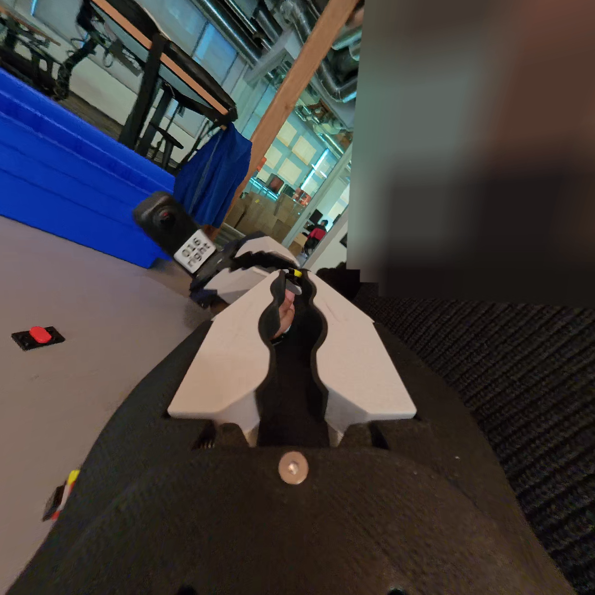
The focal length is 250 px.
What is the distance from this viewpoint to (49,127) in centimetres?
36.8

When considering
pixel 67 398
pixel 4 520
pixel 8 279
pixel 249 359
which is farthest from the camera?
pixel 8 279

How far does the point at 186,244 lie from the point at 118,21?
148.7 centimetres

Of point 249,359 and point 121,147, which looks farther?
point 121,147

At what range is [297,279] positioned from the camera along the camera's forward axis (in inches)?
5.74

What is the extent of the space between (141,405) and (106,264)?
1.042ft

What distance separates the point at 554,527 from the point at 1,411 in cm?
29.5

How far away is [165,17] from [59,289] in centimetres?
738.3

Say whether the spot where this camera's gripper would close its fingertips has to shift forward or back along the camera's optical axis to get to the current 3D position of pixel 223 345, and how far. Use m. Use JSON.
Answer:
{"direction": "back", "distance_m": 0.069}

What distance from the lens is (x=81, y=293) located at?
24.9 centimetres

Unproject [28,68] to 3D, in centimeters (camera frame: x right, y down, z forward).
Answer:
(-233.5, -199.0, 216.8)

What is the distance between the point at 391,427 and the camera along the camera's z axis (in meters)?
0.06

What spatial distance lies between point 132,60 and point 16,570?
2.28m

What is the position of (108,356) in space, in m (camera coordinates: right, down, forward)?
(-0.161, 0.050, 0.212)

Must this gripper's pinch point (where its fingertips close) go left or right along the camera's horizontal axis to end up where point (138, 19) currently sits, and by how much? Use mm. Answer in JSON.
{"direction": "left", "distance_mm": 704}

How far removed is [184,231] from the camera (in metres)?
0.26

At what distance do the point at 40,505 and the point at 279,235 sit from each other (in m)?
4.70

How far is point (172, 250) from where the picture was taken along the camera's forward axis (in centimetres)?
25.5

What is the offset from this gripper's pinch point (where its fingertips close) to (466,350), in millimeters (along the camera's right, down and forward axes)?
(119, 51, 23)

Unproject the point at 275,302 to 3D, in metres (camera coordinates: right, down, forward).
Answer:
(-0.010, 0.002, 0.106)

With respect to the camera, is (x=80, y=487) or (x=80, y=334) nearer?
(x=80, y=487)

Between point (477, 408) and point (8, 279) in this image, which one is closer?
point (477, 408)

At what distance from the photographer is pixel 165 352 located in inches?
9.99

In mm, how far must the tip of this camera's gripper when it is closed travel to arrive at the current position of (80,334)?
199

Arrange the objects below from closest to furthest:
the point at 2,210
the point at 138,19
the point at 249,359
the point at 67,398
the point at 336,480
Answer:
the point at 336,480 → the point at 249,359 → the point at 67,398 → the point at 2,210 → the point at 138,19

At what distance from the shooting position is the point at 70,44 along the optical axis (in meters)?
4.62

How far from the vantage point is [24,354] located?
174 millimetres
